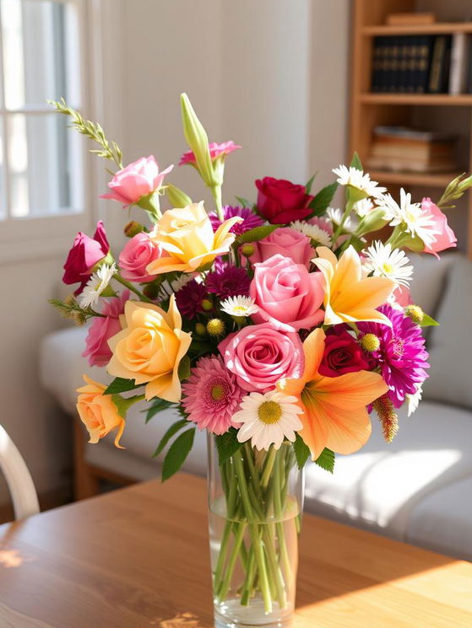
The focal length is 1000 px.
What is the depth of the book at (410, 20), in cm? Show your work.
Edge pixels: (385, 20), (435, 18)
Physical size ≈ 19.3 cm
Size in pixels = sqrt((435 - 385)^2 + (20 - 18)^2) = 50 px
Depth = focal length * physical size / size in pixels = 1000 * 19.3 / 50 = 386.0 cm
